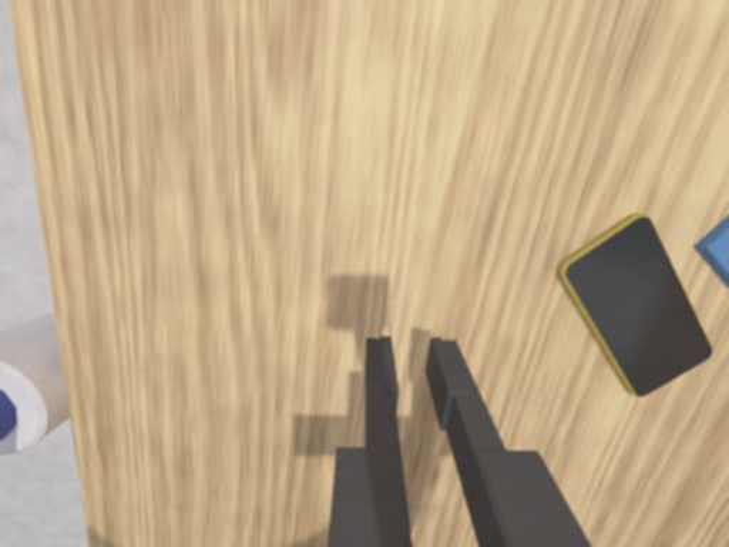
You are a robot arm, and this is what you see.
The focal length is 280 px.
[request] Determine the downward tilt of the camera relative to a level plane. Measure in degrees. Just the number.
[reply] 75
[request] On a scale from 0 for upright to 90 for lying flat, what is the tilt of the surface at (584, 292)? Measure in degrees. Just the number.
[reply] 88
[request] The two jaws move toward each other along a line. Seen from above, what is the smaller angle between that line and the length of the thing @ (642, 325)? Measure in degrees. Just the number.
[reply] 51
